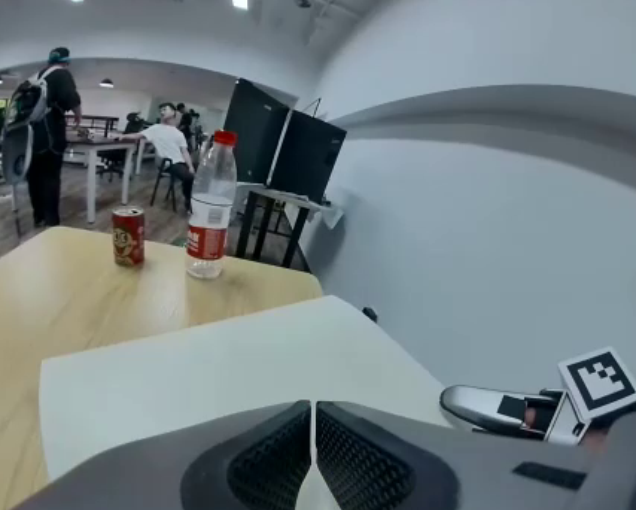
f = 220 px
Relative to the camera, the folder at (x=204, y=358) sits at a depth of 6.1 inches.
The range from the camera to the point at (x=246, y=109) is 36.9 inches.
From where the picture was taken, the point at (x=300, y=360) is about 7.4 inches away.
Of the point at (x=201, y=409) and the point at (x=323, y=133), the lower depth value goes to the point at (x=201, y=409).
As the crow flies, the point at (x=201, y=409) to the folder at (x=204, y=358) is 1.8 inches.
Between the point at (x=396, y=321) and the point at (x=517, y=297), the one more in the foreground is the point at (x=517, y=297).
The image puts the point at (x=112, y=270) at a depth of 11.1 inches.
